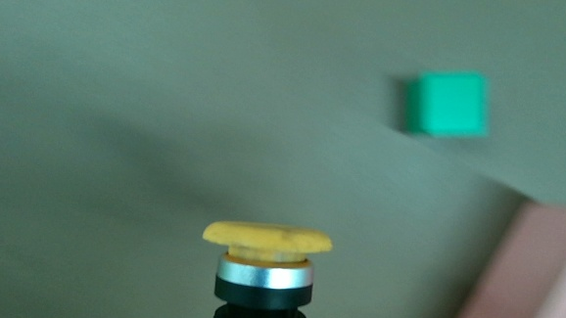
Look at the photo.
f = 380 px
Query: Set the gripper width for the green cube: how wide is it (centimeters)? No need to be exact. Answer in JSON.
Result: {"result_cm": 6}
